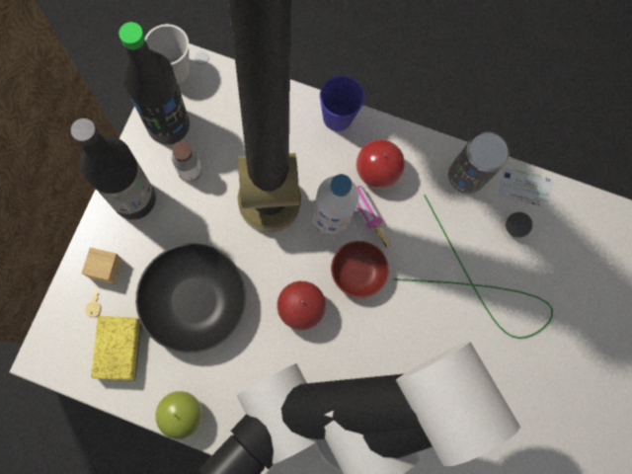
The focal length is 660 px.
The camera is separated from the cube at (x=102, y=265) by 1027 mm.
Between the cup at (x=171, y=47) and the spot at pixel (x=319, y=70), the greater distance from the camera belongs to the spot at pixel (x=319, y=70).
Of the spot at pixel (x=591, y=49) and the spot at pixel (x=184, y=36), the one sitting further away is the spot at pixel (x=591, y=49).
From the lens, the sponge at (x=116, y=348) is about 1008 mm away.
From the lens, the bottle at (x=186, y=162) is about 1035 mm away.
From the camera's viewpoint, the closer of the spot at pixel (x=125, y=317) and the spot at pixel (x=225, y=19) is the spot at pixel (x=125, y=317).
